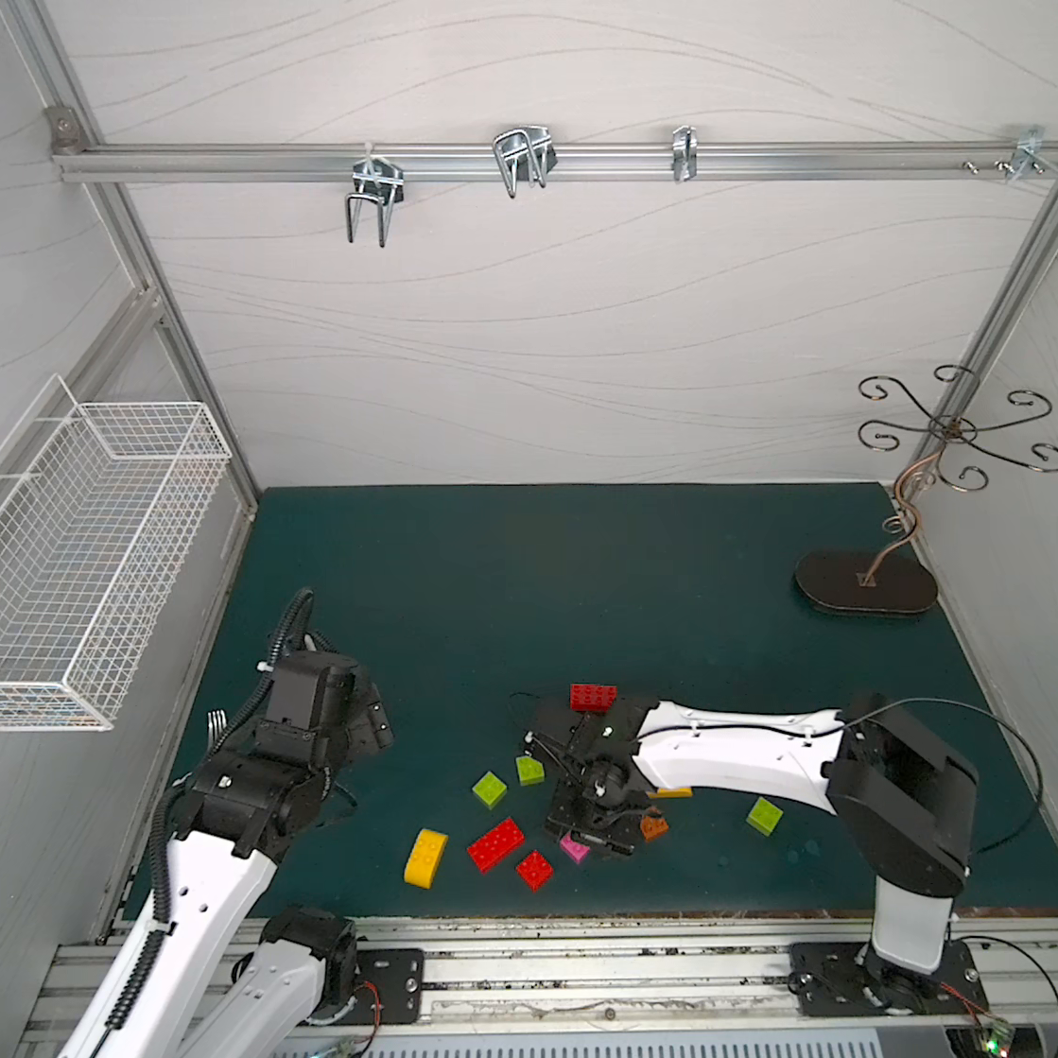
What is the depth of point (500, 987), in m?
0.77
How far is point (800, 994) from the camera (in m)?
0.74
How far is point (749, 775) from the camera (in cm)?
54.1
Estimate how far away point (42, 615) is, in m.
0.69
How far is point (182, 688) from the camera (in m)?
1.05
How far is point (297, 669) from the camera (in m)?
0.55
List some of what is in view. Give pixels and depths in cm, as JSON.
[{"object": "red long lego brick", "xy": [492, 850], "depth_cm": 82.6}, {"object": "black metal hook stand", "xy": [841, 580], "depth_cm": 110.0}, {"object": "white wire basket", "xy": [39, 594], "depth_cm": 69.9}, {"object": "yellow lego brick", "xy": [429, 846], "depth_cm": 83.2}, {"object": "aluminium base rail", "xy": [509, 974], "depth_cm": 76.6}, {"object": "red small lego brick", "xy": [535, 870], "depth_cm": 81.3}]
